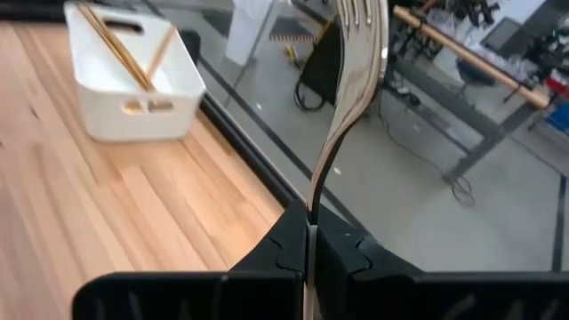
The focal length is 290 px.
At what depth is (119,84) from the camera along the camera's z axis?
0.417 metres

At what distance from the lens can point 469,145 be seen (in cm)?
236.3

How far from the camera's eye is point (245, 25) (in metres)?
2.069

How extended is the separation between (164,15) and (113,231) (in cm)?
267.4

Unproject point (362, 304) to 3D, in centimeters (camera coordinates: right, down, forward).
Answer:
(1.6, 2.8, 5.7)

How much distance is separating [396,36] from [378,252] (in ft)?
9.025

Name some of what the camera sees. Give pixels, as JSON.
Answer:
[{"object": "tines", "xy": [356, 17]}]

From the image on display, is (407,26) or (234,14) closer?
(234,14)

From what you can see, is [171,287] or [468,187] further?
[468,187]

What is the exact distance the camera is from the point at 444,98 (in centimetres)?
219.4

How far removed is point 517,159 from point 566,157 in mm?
1156

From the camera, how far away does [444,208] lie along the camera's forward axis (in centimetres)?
205.3

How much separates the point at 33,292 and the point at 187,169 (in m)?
0.188

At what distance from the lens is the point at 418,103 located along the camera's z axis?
2505 mm

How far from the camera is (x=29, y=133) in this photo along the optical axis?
32.1 cm

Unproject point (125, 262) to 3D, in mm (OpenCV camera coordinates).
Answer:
(-147, 95, 268)

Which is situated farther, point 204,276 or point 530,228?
point 530,228

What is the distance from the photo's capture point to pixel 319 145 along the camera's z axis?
1.981 m
